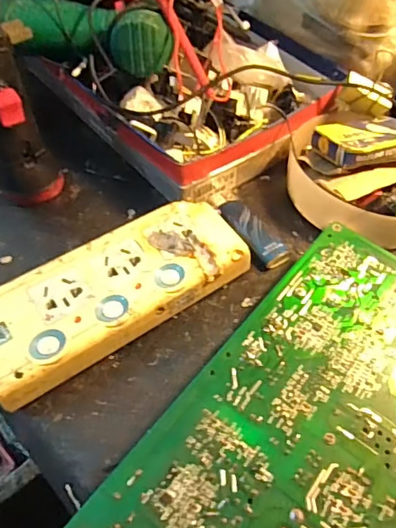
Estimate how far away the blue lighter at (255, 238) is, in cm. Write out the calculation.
Opposite edges: (223, 203), (283, 263)
True size ≈ 6.6 cm
Size in the image = √((283 - 223)² + (263 - 203)²) = 85 px
Focal length ≈ 480 px
Depth = focal length × true size / size in the image = 480 × 6.6 / 85 = 37.3 cm
